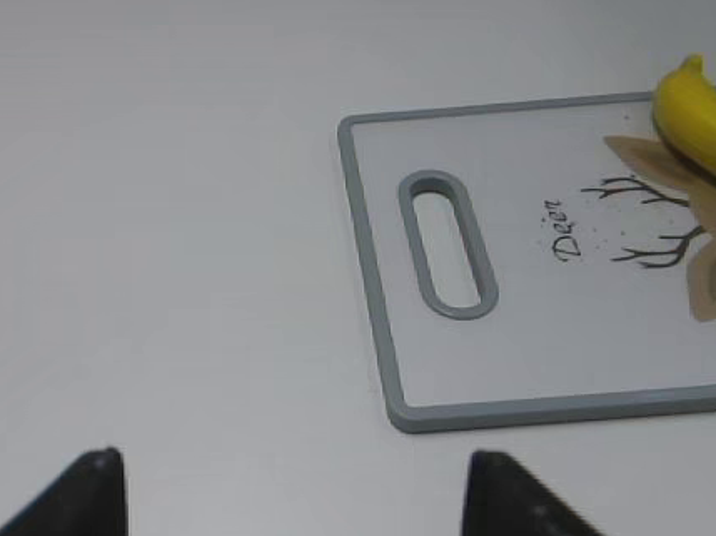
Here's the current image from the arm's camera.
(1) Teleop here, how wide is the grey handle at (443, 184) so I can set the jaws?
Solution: 4.0 centimetres.
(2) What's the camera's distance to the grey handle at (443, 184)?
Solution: 48.0 centimetres.
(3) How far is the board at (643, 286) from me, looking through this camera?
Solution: 42.3 centimetres.
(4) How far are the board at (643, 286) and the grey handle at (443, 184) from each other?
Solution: 12.3 centimetres.
